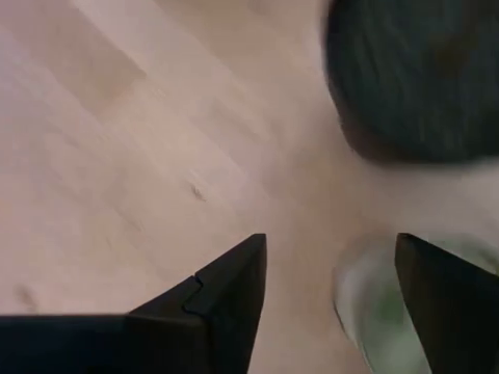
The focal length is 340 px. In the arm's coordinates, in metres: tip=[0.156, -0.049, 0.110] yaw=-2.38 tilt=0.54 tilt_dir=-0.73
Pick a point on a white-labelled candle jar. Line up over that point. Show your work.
White-labelled candle jar: pixel (376, 308)
Going straight down, the gripper lands at: (320, 246)
Error right in the picture ≈ 0.038 m
Error up in the picture ≈ -0.040 m
Picture right, in the arm's axes = (cos(yaw), sin(yaw)) = (cos(-2.38), sin(-2.38)) = (-0.724, -0.690)
Picture up, in the arm's axes = (-sin(yaw), cos(yaw)) = (0.690, -0.724)
Move = error right * picture right + error up * picture up = 0.038 * (-0.724, -0.690) + (-0.040) * (0.690, -0.724) = (-0.055, 0.003) m
New position = tip + move = (0.156, -0.049) + (-0.055, 0.003) = (0.101, -0.046) m
Distance to move = sqrt((-0.055)^2 + 0.003^2) = 0.055 m
Already lined up (within 0.02 m)? 0.055 >= 0.02, so no
